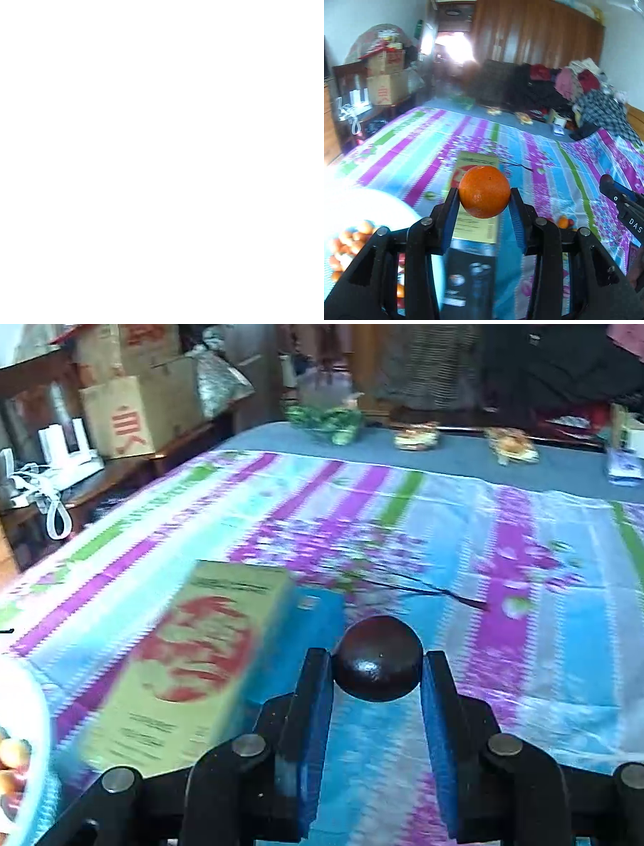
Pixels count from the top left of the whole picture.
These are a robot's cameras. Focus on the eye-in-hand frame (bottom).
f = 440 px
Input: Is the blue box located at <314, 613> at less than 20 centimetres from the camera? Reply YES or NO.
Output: NO.
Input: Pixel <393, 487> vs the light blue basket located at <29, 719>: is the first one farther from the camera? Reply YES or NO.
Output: YES.
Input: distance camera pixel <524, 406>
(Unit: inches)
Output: About 51.6 inches.
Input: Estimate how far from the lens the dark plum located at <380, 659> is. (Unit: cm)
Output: About 11.6 centimetres.
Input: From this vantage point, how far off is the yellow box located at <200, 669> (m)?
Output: About 0.356 metres.
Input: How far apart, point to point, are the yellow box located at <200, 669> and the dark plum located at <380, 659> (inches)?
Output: About 10.7 inches.
